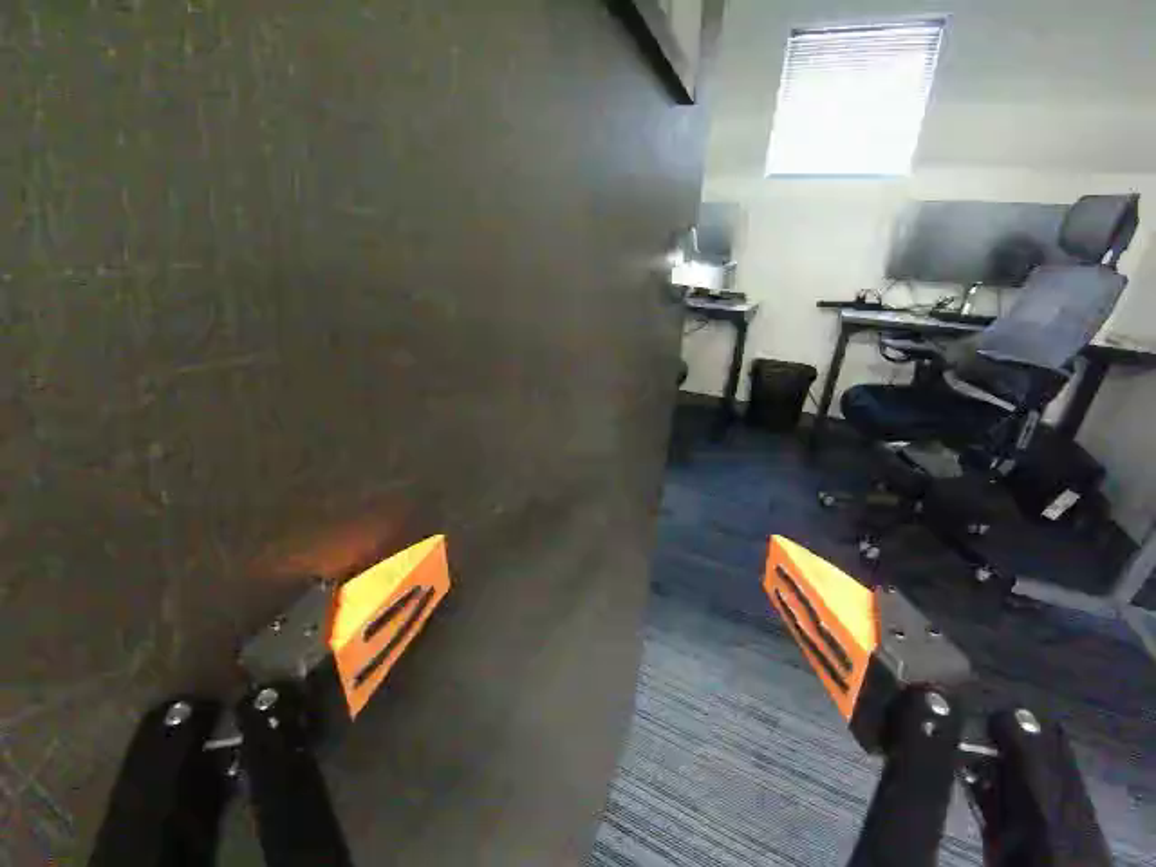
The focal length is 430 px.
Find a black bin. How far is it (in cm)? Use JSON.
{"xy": [781, 383], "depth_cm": 264.4}
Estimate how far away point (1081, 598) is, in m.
1.350
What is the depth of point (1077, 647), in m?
1.233
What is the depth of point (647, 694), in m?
1.080
